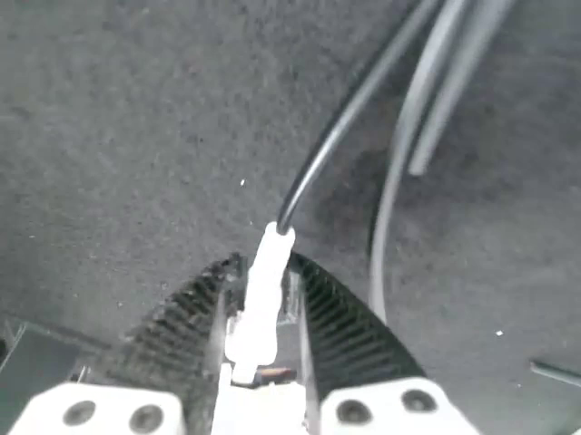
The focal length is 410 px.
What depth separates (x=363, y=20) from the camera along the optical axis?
9.8 centimetres

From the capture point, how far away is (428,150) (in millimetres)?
123

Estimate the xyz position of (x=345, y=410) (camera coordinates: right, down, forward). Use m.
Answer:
(0.011, 0.037, 0.076)

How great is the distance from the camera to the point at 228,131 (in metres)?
0.125

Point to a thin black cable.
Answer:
(342,124)

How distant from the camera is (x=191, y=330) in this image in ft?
0.312

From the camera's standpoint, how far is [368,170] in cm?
13.1

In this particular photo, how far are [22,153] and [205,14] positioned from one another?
8.5 cm

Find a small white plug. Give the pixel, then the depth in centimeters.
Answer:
[261, 290], 12.0 centimeters

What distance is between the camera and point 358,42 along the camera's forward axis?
0.102 m

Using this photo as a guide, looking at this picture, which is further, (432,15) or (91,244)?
(91,244)

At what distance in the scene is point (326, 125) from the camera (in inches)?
4.65

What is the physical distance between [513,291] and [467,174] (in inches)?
2.78

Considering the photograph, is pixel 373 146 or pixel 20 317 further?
pixel 20 317

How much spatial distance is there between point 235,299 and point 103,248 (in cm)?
8.4

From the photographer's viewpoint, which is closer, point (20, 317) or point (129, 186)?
point (129, 186)

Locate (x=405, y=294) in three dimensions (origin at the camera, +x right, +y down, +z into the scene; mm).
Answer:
(51, 35, 177)

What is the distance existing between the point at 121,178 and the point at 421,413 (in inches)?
4.63

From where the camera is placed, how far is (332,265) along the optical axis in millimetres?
167
